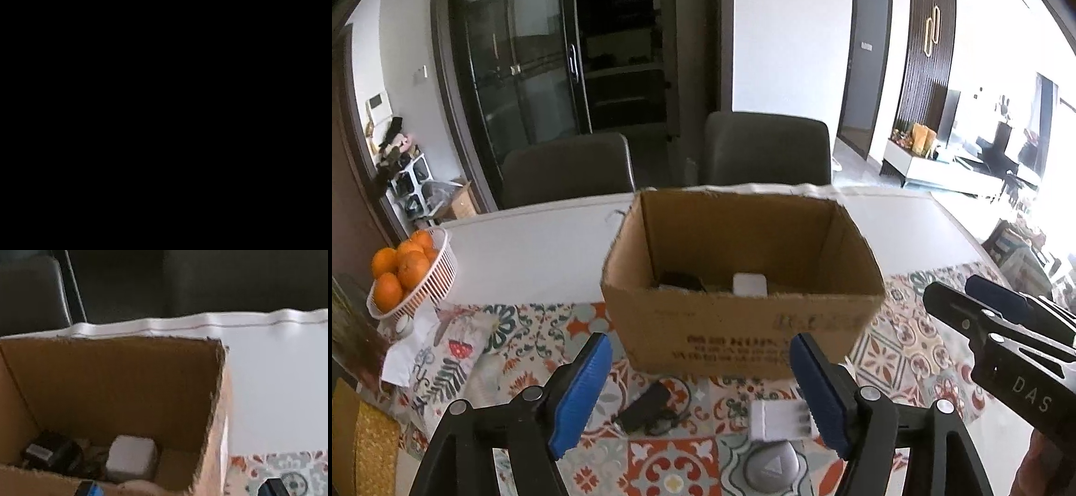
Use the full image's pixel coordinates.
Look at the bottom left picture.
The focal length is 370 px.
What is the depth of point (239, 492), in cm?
36.0
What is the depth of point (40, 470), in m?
0.375
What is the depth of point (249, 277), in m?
0.727
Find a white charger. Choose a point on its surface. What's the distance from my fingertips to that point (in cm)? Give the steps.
Where the fingertips would meet: at (182, 495), depth ≈ 12.9 cm
White charger: at (134, 454), depth ≈ 36.8 cm
Ahead = object depth - fingertip depth = 36.8 - 12.9 = 23.9 cm
Right of the fingertips ≈ -4.6 cm
Down from the fingertips ≈ 2.4 cm
Total distance = √(ahead² + right² + down²) = √(23.9² + (-4.6)² + 2.4²) = 24.5 cm
